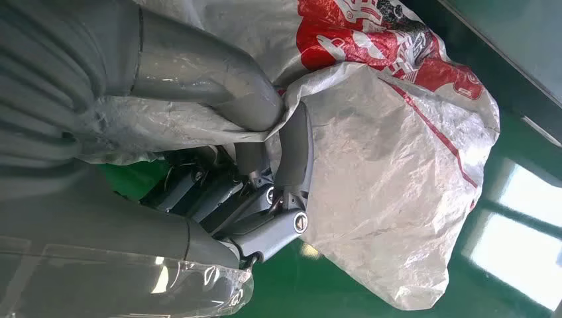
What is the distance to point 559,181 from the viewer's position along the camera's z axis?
27.9 centimetres

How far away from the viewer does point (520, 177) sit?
10.42 inches

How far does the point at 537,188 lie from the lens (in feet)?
0.902
